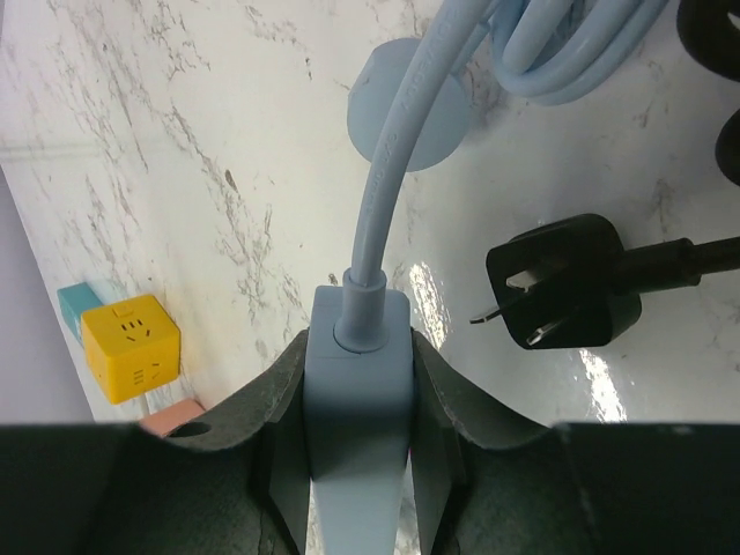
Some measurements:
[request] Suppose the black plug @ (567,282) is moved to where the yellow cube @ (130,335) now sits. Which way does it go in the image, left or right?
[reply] Left.
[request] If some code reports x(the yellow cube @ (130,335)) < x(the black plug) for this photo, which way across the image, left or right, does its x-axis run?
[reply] Right.
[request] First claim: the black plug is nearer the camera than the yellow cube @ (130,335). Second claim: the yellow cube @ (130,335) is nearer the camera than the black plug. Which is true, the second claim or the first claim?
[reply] The first claim.
